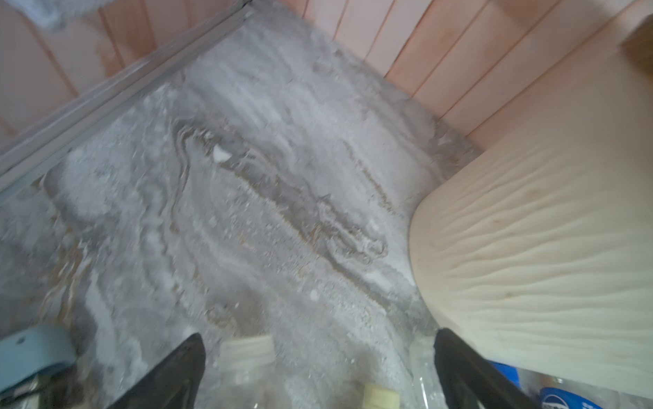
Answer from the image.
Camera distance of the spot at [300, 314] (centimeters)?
Estimated at 23.1 cm.
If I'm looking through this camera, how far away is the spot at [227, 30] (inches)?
Somewhere near 13.5 in.
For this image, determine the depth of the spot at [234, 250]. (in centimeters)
Looks like 23.2 cm.
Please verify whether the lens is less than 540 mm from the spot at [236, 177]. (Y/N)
Y
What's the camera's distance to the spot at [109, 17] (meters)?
Around 0.267 m.
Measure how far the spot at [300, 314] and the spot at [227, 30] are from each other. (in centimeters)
Around 37.7 cm, point to point.
